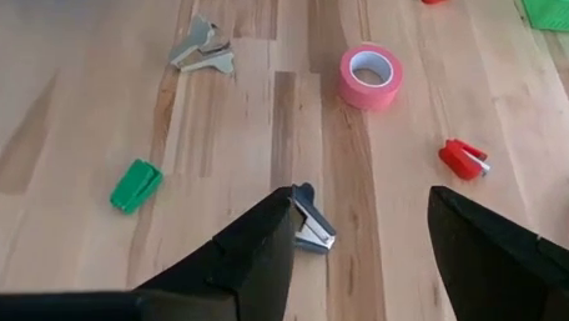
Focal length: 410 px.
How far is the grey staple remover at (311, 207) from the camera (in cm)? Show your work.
Real size ≈ 5.4 cm
Edge pixels: (308, 182), (317, 253)
Size in pixels = √((317 - 308)² + (253 - 182)²) = 72 px
Depth = focal length · real size / size in pixels = 410 · 5.4 / 72 = 30.8 cm
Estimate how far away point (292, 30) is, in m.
0.428
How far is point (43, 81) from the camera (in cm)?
35.6
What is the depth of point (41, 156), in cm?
32.1
